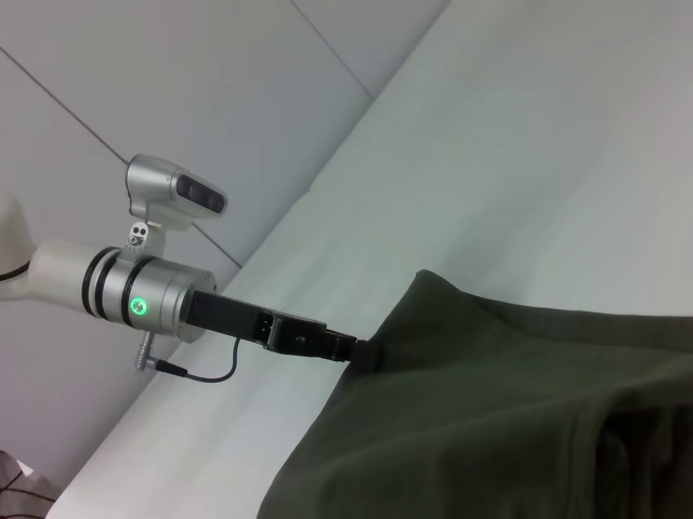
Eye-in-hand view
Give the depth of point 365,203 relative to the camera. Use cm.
81.7 cm

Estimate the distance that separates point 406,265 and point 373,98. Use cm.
60.4 cm

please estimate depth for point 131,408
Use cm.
89.7 cm

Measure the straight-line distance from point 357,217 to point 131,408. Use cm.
40.9 cm

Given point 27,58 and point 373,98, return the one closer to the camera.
point 27,58

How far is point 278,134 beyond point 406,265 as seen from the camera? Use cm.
43.9 cm

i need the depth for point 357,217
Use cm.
80.2 cm

